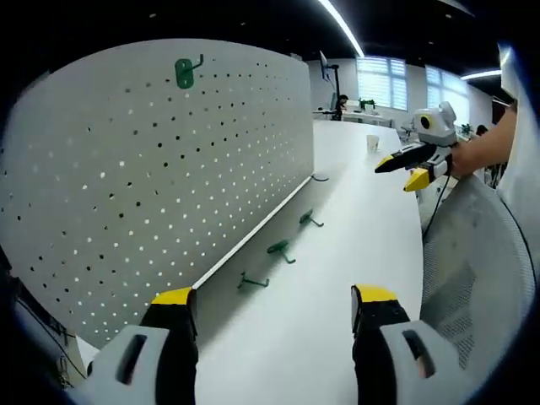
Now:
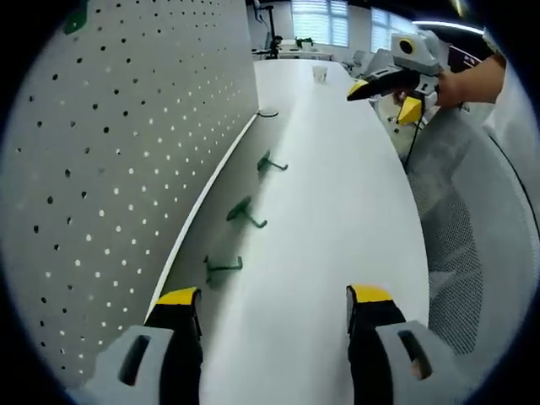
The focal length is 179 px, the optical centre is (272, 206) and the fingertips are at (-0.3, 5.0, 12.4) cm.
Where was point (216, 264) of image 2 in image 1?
[249, 278]
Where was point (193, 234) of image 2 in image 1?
[235, 258]
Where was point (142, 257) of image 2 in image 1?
[186, 265]
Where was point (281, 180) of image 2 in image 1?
[316, 234]
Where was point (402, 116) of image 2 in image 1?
[408, 183]
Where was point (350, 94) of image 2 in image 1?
[378, 167]
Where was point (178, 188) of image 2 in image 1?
[229, 227]
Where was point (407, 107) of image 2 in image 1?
[415, 176]
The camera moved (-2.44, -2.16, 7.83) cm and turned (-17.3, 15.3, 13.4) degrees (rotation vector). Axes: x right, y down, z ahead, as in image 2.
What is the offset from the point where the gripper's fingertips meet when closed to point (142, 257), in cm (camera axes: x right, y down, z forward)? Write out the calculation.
Same point in image 1: (186, 265)
Lens distortion: too large to triangulate
Depth by eye ~ 15.6 cm
Right of the camera ~ -14.7 cm
Down from the camera ~ 5.8 cm
From the fingertips = (right, down, depth) - fingertips = (-14.7, 5.8, 15.6) - (-0.3, 5.0, 12.4) = (-14.4, 0.8, 3.2) cm
Between the fingers? no
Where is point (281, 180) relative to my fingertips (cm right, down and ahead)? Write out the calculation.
Same point in image 1: (316, 234)
Lens distortion: too large to triangulate
Depth by eye ~ 28.2 cm
Right of the camera = (x - centre x) * depth / focal length = (281 - 272) * 28.2 / 179 = 1.4 cm
Down from the camera = (y - centre y) * depth / focal length = (180 - 206) * 28.2 / 179 = -4.1 cm
From the fingertips = (right, down, depth) - fingertips = (1.4, -4.1, 28.2) - (-0.3, 5.0, 12.4) = (1.7, -9.1, 15.8) cm
Between the fingers? no
